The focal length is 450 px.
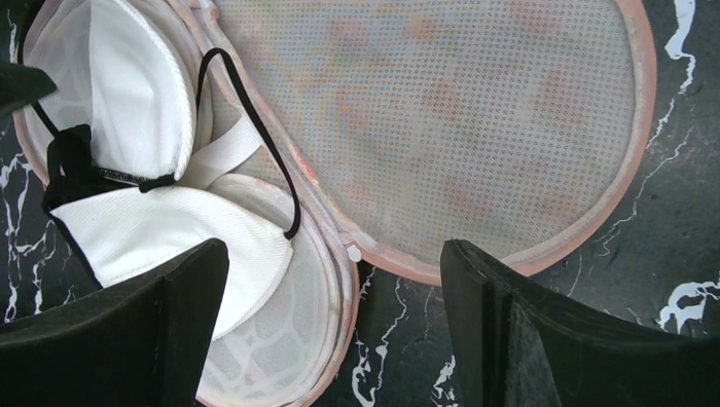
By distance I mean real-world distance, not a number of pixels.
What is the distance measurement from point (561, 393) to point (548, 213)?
18.0 cm

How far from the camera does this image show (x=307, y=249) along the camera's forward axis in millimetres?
265

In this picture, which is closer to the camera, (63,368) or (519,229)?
(63,368)

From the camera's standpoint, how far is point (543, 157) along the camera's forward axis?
232mm

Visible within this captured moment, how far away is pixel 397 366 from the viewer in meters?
0.274

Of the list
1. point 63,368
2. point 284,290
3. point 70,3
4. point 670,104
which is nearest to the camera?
point 63,368

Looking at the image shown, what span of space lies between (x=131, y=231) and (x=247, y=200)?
72 mm

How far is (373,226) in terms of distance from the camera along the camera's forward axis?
268mm

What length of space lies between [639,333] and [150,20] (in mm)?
288

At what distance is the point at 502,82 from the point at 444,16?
48mm

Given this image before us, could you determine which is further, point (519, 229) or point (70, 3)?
point (70, 3)

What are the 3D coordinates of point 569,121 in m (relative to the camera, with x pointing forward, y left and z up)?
(0.226, -0.107, 0.042)

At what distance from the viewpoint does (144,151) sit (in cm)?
28.8

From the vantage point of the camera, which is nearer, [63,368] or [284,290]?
[63,368]

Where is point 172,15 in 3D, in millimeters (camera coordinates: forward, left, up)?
(288, 123, 123)

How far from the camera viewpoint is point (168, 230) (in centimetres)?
27.4

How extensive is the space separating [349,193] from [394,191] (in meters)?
0.029

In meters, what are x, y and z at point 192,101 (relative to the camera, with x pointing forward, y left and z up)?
(0.266, 0.100, 0.062)

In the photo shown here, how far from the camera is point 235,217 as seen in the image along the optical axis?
26.6 cm

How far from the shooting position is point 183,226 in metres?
0.273

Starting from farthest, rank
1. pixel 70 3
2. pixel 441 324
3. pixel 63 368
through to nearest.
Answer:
pixel 70 3
pixel 441 324
pixel 63 368

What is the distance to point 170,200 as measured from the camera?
0.859 feet

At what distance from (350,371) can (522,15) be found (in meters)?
0.230
